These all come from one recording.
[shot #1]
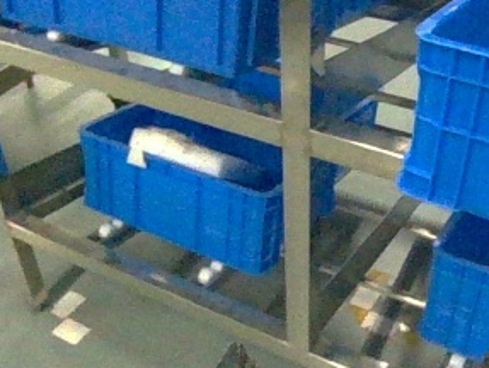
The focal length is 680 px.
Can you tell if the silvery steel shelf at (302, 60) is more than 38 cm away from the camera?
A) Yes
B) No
A
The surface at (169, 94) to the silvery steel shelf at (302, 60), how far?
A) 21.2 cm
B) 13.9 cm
A
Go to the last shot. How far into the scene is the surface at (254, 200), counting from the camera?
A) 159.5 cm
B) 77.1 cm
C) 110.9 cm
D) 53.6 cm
C
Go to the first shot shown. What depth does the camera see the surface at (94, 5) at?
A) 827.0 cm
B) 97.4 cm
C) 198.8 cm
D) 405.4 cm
B
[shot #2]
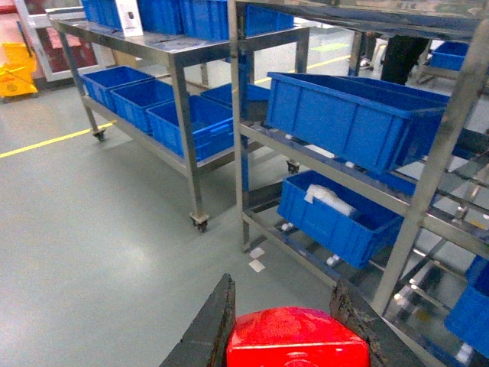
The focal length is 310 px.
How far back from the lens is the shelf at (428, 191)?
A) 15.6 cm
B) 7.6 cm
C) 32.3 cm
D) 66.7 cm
D
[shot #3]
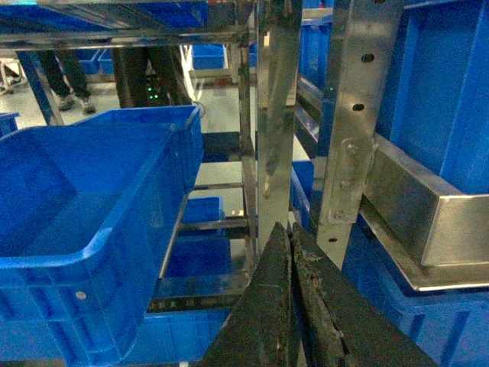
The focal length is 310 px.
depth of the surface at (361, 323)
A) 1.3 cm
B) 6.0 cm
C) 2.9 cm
B
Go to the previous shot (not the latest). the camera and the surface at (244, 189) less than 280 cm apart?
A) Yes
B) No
A
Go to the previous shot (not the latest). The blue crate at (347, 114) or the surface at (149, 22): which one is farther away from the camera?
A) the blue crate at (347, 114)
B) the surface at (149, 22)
B
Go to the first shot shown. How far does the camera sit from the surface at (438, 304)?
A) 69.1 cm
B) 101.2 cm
B
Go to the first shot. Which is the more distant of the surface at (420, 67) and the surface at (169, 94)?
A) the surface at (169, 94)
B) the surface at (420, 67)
A
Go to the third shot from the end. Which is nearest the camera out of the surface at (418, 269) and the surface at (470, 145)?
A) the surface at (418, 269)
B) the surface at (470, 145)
B
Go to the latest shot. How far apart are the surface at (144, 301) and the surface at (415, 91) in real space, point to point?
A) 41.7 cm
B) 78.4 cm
A
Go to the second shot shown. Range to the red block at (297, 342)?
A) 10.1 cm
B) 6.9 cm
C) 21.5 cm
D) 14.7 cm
B
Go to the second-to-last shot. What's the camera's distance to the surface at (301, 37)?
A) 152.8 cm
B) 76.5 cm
A
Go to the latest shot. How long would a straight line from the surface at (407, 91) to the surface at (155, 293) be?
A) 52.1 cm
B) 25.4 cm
A
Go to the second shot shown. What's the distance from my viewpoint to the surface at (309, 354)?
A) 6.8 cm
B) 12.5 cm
A
